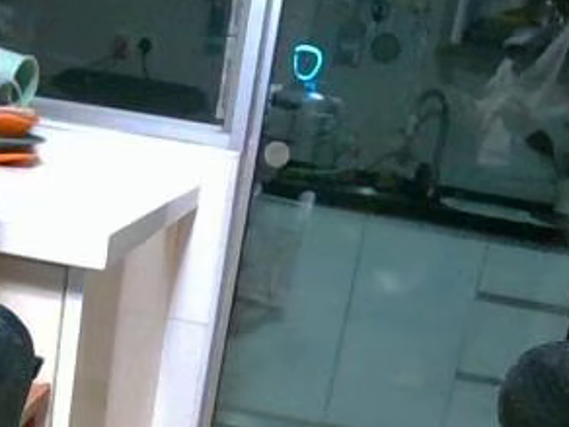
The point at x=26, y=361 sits 0.094 m from the camera.
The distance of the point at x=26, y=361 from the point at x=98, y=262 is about 0.631 m.
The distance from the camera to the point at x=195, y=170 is 1.175 m.
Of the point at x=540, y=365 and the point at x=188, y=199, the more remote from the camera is the point at x=188, y=199.
